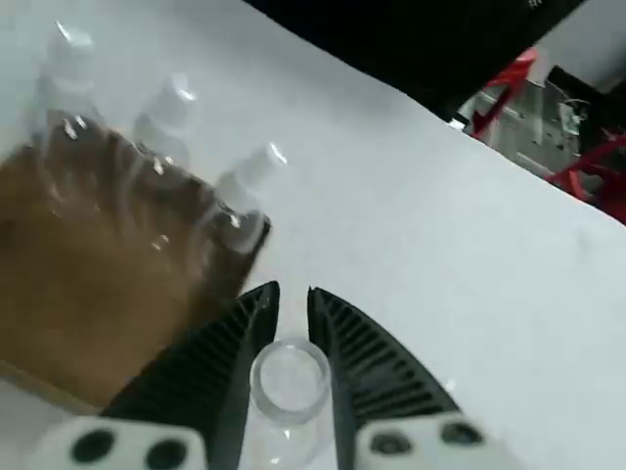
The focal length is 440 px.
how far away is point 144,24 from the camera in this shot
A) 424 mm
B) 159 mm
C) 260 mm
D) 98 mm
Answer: A
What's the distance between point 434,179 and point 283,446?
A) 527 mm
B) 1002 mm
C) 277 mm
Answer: C
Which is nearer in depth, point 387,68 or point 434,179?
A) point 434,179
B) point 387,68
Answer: A
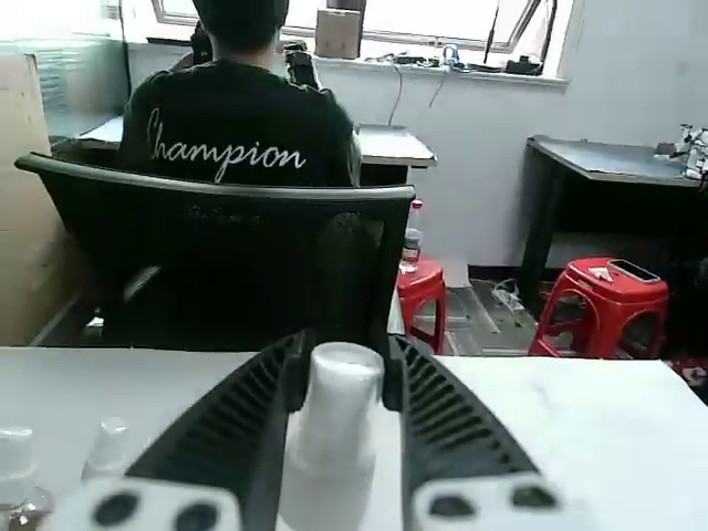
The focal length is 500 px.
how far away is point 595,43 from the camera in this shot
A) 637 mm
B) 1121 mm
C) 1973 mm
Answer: C
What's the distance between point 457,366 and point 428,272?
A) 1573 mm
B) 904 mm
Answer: B
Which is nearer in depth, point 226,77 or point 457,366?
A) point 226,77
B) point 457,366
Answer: B
